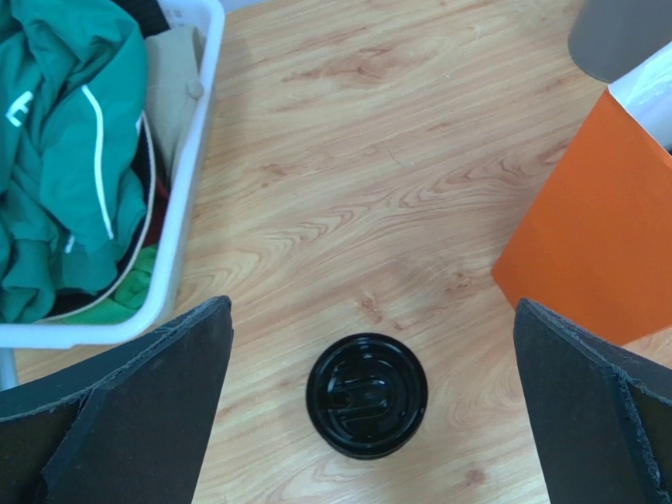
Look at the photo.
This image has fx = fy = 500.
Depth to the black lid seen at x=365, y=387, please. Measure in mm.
Somewhere near 385 mm.

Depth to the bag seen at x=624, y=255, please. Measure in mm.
Somewhere near 280 mm.

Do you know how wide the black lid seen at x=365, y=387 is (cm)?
It measures about 8.9 cm.

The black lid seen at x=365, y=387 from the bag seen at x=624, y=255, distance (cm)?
Around 20.7 cm.

